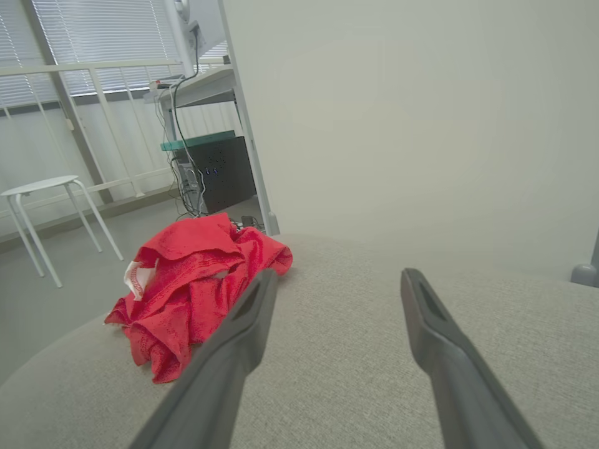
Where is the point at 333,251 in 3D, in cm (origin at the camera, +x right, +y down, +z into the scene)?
(5.5, 4.3, 48.9)

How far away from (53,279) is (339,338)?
2.00 m

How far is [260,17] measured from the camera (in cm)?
88.9

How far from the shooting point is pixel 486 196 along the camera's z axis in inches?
24.01

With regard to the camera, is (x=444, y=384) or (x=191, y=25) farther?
(x=191, y=25)

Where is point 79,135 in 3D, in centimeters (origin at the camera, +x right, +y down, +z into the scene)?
(-161.0, -64.9, 247.3)

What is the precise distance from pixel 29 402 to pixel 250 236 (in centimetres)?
28.1

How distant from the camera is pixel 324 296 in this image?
0.35 m

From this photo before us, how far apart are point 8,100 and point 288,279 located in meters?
3.19

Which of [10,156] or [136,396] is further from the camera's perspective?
[10,156]

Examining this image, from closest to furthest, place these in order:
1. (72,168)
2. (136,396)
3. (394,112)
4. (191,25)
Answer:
1. (136,396)
2. (394,112)
3. (191,25)
4. (72,168)

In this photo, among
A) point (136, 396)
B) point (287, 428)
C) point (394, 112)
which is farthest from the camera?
point (394, 112)

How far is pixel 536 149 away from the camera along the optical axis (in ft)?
1.71

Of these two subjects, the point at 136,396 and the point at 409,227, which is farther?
the point at 409,227

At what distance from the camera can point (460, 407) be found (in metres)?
0.06

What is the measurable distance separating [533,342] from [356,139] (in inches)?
25.79

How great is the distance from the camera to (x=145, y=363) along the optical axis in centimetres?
31.1

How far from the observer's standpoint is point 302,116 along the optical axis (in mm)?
907

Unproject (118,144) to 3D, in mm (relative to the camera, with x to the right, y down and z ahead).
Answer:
(-1295, -571, 2403)

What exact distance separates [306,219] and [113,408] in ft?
2.72

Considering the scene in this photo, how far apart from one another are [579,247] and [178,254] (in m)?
0.68

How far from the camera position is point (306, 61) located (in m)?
0.83

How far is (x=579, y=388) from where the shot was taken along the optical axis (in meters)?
0.18
